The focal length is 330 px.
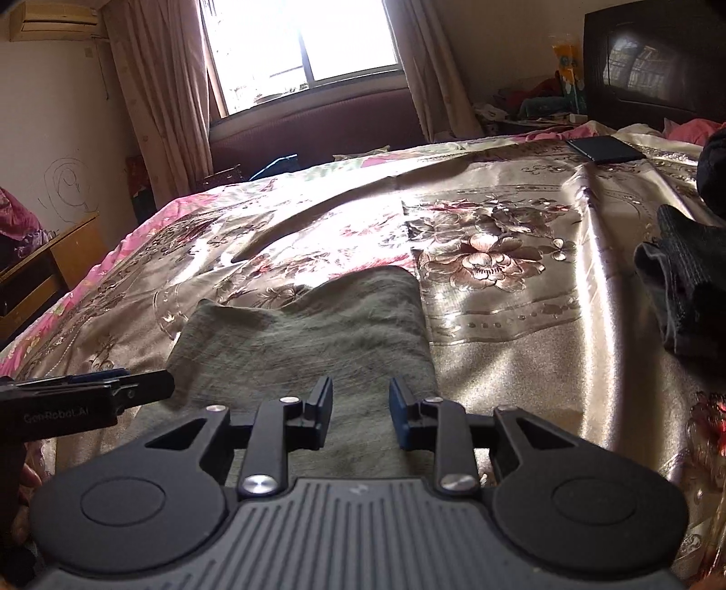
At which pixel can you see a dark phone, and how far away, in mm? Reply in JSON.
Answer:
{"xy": [606, 149], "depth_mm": 627}

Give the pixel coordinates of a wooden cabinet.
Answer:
[41, 272]

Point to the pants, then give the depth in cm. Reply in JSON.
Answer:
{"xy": [317, 327], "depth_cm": 24.8}

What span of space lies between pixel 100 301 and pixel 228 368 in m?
0.483

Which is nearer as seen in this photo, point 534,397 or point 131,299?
point 534,397

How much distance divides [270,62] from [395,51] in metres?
0.931

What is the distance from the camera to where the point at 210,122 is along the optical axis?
80.11 inches

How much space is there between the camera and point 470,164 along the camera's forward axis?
632 mm

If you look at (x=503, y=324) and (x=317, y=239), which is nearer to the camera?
(x=503, y=324)

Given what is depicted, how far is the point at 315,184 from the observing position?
0.844 meters

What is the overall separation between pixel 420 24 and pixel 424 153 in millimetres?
1397

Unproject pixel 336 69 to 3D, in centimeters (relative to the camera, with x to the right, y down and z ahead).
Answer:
(-15.7, -168.6, 199.9)

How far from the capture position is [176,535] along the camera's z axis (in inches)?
1.54

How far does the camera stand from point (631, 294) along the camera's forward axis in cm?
20.3

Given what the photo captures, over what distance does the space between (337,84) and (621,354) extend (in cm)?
231.8

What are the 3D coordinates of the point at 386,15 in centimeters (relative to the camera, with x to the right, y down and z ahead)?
(19.3, -195.5, 165.5)

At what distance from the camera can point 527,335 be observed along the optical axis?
8.68 inches

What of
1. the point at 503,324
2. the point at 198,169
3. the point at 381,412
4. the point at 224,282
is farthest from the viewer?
the point at 198,169

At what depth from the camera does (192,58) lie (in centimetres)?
167.5

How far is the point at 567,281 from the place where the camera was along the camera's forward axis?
25.2 centimetres
